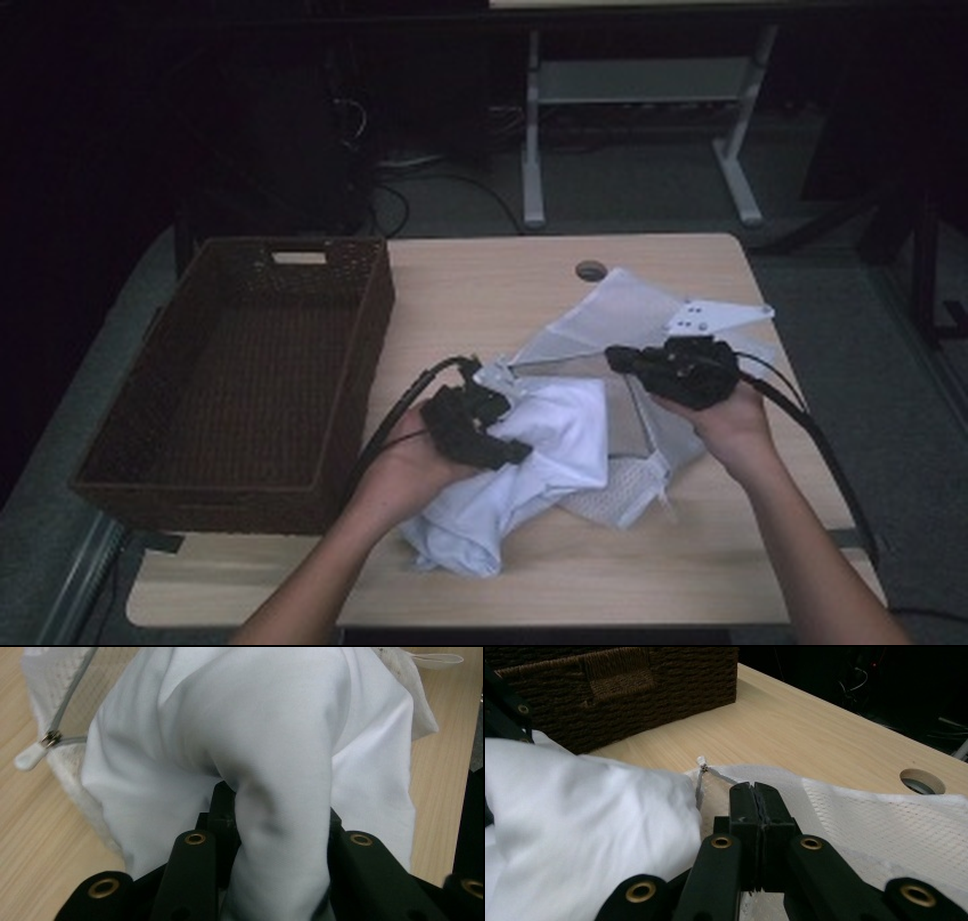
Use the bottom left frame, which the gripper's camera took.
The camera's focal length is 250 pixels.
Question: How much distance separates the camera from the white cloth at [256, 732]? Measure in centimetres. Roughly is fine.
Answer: 7 cm.

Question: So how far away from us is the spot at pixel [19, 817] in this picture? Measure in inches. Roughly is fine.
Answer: 7 in.

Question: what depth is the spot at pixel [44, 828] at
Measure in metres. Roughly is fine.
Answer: 0.18 m.

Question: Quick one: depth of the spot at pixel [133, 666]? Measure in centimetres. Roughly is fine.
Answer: 10 cm.

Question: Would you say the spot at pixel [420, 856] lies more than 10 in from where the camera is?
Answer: No.

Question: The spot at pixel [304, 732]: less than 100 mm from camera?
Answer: Yes.

